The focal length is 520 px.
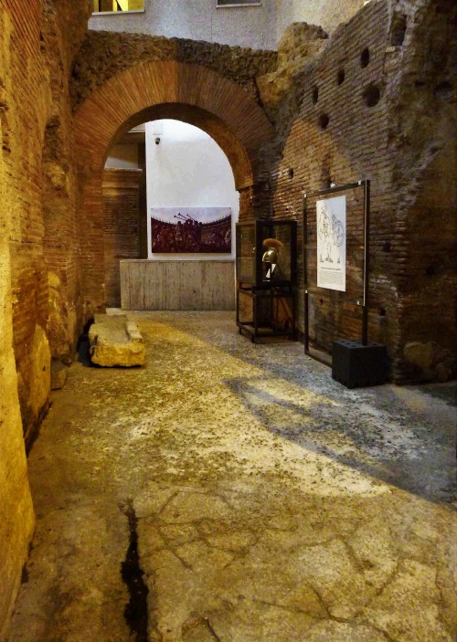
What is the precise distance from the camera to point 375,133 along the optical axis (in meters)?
5.05

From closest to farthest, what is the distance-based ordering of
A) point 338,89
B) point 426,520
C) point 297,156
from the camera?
point 426,520 < point 338,89 < point 297,156

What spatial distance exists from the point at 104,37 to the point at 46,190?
9.88 ft

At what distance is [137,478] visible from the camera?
3057 millimetres

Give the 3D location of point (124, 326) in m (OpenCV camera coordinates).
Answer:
(-1.42, 0.08, 7.09)

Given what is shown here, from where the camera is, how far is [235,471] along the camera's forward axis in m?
3.16

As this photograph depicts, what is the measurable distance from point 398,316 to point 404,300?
0.16 meters

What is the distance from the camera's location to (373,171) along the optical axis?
202 inches

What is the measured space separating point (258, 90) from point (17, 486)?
7.22m

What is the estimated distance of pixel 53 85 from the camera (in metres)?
5.71

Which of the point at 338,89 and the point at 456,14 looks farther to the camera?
the point at 338,89

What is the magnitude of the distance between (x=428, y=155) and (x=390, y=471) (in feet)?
10.0

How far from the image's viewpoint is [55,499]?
110 inches

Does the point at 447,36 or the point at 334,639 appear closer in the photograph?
the point at 334,639

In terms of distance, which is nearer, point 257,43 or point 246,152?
point 246,152

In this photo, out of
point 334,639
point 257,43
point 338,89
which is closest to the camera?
point 334,639

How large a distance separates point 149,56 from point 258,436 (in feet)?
20.6

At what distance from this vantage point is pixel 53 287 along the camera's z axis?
579 centimetres

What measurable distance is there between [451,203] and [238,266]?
3.83 m

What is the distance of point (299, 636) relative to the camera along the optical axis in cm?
182

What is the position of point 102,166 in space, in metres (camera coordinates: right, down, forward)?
(-1.92, -2.37, 7.90)

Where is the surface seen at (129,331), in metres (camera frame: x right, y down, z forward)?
(-1.25, 0.13, 6.52)

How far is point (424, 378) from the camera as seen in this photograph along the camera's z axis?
5020mm
